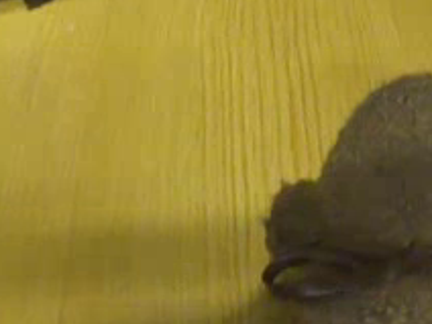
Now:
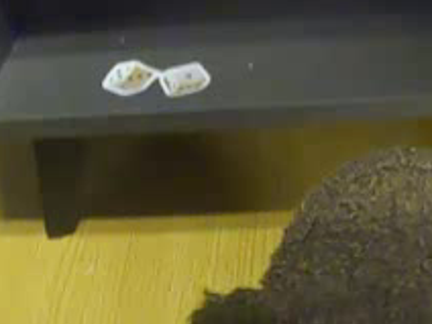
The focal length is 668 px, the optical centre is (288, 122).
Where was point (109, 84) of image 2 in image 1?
out of view
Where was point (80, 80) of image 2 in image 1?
out of view
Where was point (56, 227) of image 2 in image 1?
out of view
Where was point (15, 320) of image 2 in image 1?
out of view
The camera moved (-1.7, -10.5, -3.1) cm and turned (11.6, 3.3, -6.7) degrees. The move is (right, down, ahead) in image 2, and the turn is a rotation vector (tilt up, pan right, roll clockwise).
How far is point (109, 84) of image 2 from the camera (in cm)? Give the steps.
Same point in image 1: out of view, so can't triangulate
Depth ≈ 33.9 cm
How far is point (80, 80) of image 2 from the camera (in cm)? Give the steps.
Same point in image 1: out of view, so can't triangulate
Depth ≈ 34.3 cm
